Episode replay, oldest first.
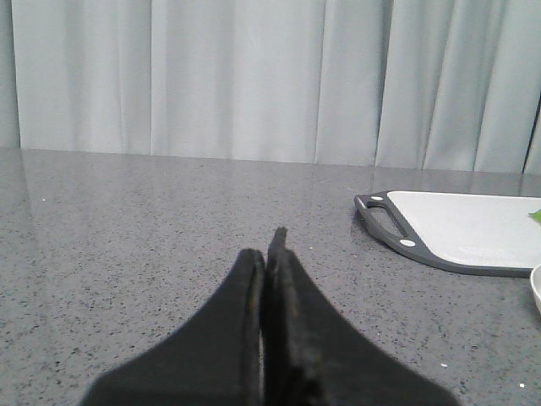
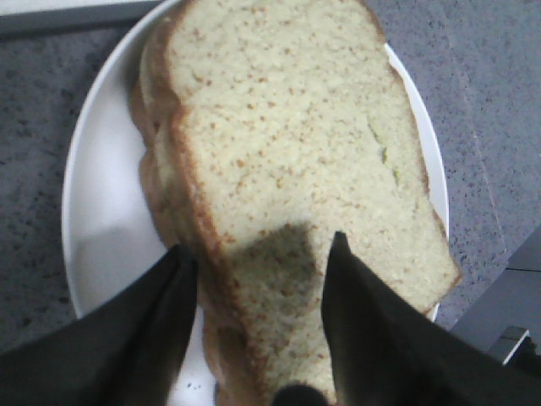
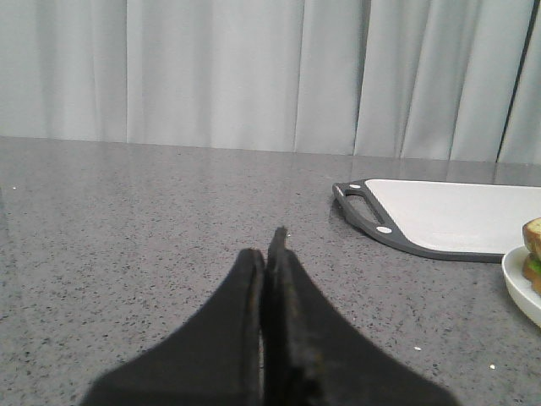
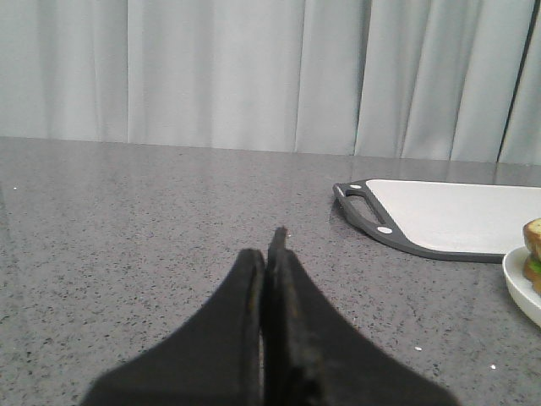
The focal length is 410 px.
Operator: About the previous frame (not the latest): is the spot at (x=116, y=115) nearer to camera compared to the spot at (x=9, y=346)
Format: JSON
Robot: {"estimate": false}
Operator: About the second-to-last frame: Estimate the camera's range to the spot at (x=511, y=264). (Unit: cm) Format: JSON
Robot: {"estimate_cm": 36}
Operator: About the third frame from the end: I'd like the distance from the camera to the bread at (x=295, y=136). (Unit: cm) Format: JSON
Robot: {"estimate_cm": 14}
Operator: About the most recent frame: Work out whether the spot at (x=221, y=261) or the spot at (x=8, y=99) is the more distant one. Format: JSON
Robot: {"estimate": "spot at (x=8, y=99)"}
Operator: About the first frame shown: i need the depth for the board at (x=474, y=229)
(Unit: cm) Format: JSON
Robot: {"estimate_cm": 48}
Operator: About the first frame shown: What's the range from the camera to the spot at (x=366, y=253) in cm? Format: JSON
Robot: {"estimate_cm": 42}
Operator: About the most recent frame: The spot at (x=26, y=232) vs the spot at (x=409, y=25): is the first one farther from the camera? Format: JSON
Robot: {"estimate": false}
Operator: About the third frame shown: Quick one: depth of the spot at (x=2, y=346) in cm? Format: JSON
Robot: {"estimate_cm": 25}
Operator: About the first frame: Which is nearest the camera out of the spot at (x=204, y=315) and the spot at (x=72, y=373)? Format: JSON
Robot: {"estimate": "spot at (x=204, y=315)"}
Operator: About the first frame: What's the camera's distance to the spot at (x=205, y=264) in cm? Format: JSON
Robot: {"estimate_cm": 38}
